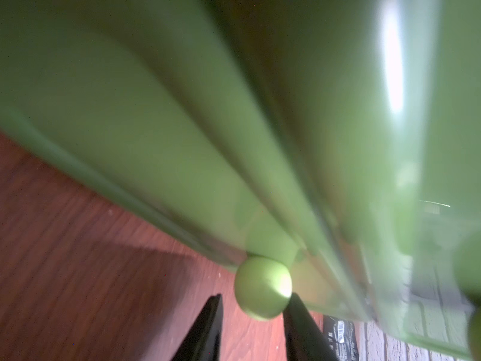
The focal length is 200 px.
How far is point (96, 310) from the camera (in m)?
0.069
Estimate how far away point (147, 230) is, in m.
0.085
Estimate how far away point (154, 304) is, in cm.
8.6
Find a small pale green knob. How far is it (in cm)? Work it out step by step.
Position in the image: (262, 276)
Opposite edges: (234, 279), (289, 298)
Apparent size = √((289 − 234)² + (298 − 279)²) = 58 px
Physical size ≈ 2.3 cm
Depth = focal length × physical size / apparent size = 200 × 2.3 / 58 = 7.9 cm
